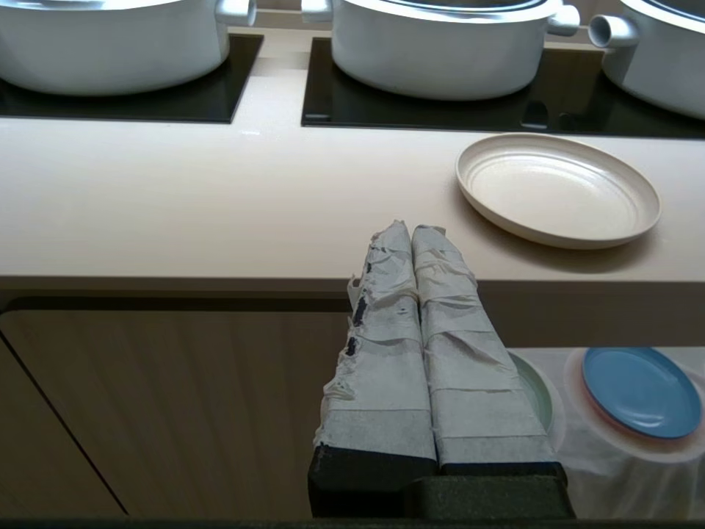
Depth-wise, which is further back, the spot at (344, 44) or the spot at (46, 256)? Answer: The spot at (344, 44).
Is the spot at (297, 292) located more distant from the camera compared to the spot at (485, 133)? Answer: No.
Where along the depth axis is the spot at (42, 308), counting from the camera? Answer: 0.400 meters.
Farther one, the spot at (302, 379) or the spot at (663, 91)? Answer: The spot at (663, 91).
